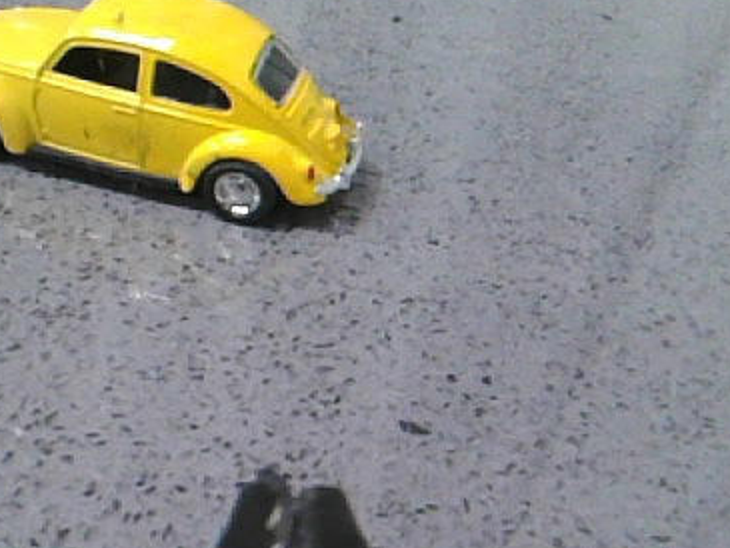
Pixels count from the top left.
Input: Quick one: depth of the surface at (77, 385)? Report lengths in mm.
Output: Estimated at 187 millimetres.
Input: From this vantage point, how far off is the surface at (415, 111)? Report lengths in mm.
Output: It's roughly 306 millimetres from the lens.
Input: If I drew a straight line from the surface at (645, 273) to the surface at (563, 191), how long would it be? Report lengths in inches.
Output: About 1.5 inches.
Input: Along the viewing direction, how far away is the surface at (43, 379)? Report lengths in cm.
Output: About 18.7 centimetres.
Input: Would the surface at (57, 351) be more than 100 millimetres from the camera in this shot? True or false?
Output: true
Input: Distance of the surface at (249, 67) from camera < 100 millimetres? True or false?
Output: false
